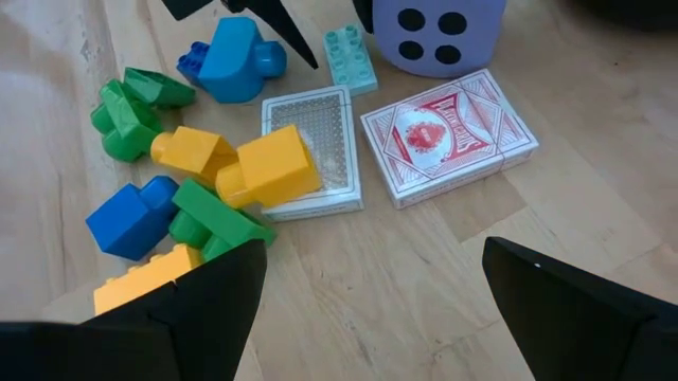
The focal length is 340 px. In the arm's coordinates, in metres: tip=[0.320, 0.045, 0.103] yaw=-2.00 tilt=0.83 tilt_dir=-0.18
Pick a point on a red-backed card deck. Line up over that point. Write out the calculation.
Red-backed card deck: pixel (445, 138)
Where the gripper would land: (403, 297)
Gap right in the image ≈ 0.035 m
Gap up in the image ≈ 0.092 m
Image right, in the arm's axes = (cos(yaw), sin(yaw)) = (cos(-2.00), sin(-2.00)) = (-0.416, -0.909)
Image up, in the arm's axes = (-sin(yaw), cos(yaw)) = (0.909, -0.416)
Move = gap right * image right + gap up * image up = 0.035 * (-0.416, -0.909) + 0.092 * (0.909, -0.416) = (0.069, -0.070) m
Goal = tip + move = (0.320, 0.045) + (0.069, -0.070) = (0.389, -0.025) m
Distance to move = sqrt(0.069^2 + (-0.070)^2) = 0.098 m
Lined up before the move (within 0.02 m)? 0.098 >= 0.02, so no
